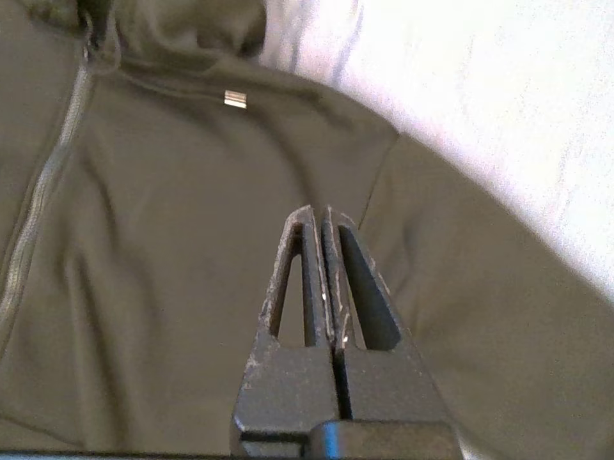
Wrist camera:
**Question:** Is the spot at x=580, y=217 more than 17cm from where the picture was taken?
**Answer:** Yes

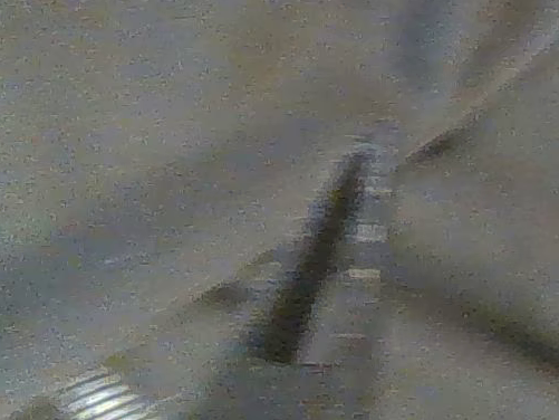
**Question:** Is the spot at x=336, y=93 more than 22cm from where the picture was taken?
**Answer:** No

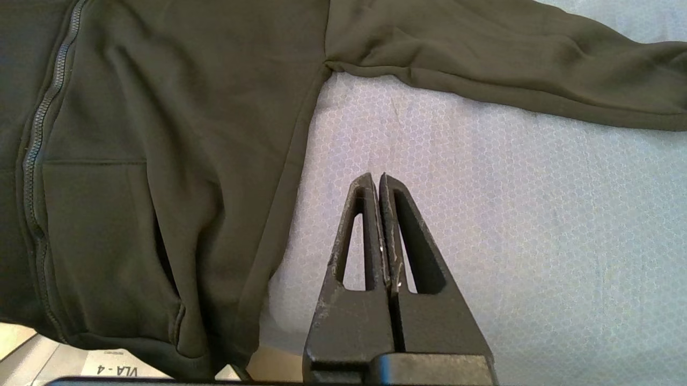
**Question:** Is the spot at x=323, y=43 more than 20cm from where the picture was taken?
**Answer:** Yes

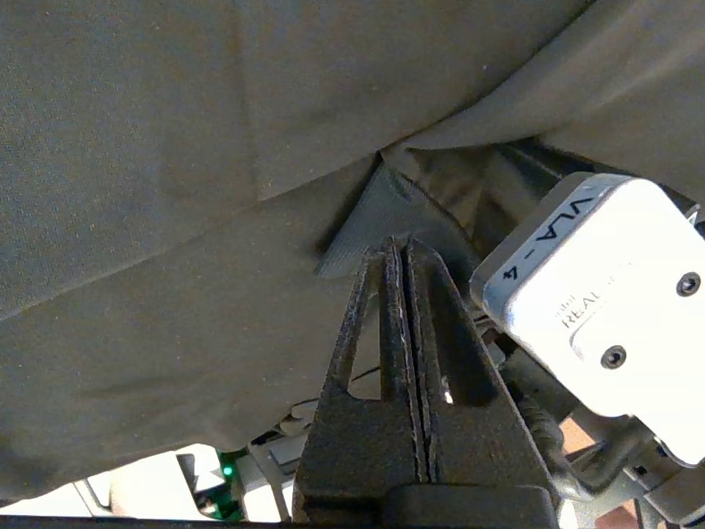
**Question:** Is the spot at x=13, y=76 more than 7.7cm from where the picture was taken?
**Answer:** Yes

